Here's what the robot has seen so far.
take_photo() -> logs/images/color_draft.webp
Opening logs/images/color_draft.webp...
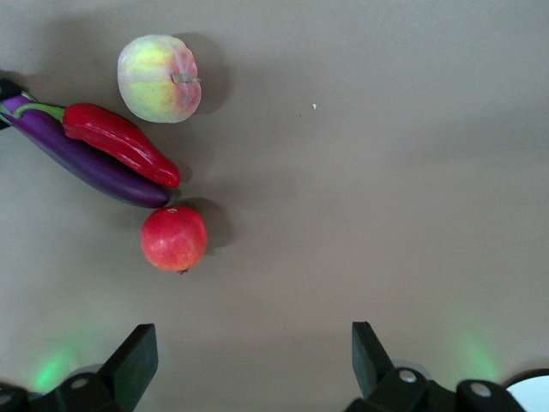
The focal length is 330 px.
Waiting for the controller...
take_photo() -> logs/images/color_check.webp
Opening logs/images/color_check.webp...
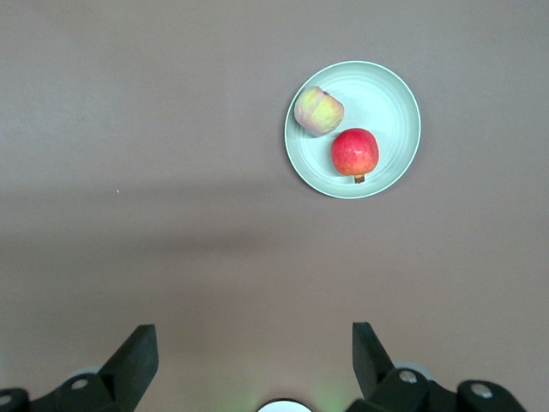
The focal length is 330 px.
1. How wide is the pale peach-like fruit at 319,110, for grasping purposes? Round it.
The breadth of the pale peach-like fruit at 319,110 is about 8 centimetres.
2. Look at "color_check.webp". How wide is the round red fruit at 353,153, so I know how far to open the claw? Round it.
Edge to edge, the round red fruit at 353,153 spans 8 centimetres.
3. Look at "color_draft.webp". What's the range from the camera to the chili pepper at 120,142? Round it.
The range from the camera to the chili pepper at 120,142 is 35 centimetres.
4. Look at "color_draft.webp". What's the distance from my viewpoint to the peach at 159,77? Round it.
The range from the camera to the peach at 159,77 is 28 centimetres.
